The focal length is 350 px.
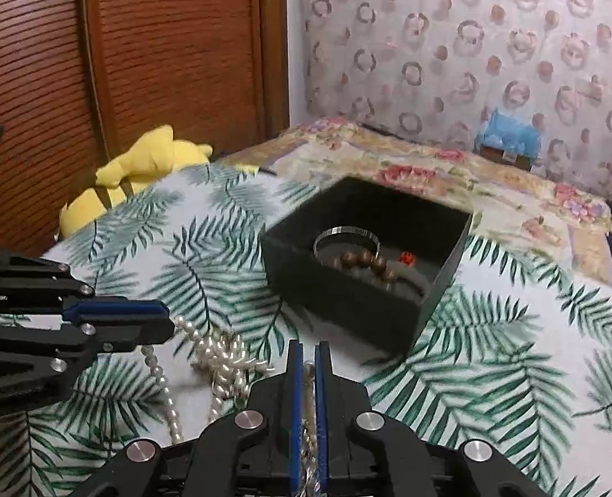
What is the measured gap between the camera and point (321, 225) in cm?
31.8

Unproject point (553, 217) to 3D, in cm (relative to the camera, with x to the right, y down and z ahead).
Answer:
(82.7, -11.6, 93.8)

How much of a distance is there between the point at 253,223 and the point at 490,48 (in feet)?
6.27

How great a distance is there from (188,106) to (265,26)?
0.51 m

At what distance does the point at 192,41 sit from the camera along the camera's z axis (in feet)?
3.20

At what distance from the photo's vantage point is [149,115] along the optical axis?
0.96 meters

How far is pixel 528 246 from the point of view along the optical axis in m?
0.81

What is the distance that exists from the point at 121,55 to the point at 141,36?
9.0cm

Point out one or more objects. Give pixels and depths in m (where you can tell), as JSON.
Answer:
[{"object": "thin silver-gold chain", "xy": [307, 455]}, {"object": "silver bangle", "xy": [346, 234]}, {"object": "brown bead bracelet", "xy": [377, 265]}, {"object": "bed", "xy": [450, 181], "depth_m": 1.120}, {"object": "yellow plush toy", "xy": [131, 175], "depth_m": 0.694}, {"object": "green palm-leaf cloth", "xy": [534, 365], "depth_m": 0.206}]

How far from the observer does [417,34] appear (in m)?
1.67

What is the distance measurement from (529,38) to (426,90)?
28.82 inches

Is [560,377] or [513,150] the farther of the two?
[513,150]

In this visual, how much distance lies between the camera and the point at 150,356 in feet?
0.66

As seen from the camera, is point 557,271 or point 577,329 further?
point 557,271

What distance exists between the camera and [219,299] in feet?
0.93

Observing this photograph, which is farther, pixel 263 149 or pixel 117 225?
pixel 263 149

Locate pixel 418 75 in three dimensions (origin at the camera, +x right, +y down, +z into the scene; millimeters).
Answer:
(669, -1048, 1810)

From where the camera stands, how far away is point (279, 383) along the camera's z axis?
9.7 centimetres
